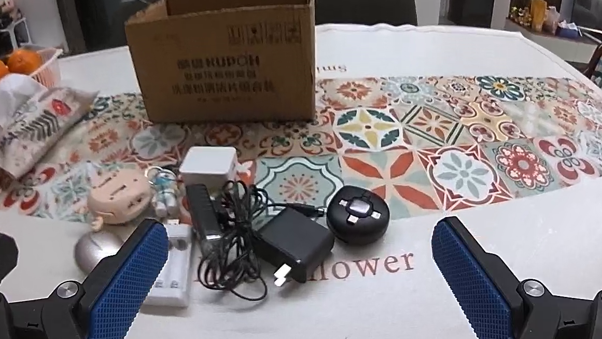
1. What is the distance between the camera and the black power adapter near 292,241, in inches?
It's about 9 inches away.
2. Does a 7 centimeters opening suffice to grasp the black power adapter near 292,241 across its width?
Yes
